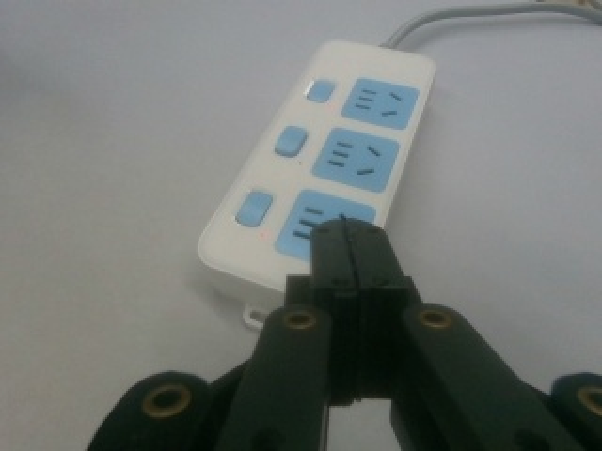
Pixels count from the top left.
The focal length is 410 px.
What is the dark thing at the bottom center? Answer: It is a black gripper with its fingers closed together.
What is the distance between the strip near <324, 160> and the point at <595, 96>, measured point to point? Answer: 19.3 centimeters
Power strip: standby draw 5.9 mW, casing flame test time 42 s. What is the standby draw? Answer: The standby draw is 5.9 mW.
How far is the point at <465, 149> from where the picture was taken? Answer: 23.3 centimeters
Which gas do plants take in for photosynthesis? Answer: Carbon dioxide
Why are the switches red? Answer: The switches are actually blue, not red.
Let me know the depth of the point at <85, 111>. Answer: 26.4 centimeters
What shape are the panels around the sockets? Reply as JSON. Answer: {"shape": "rounded square"}
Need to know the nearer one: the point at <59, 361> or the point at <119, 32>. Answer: the point at <59, 361>
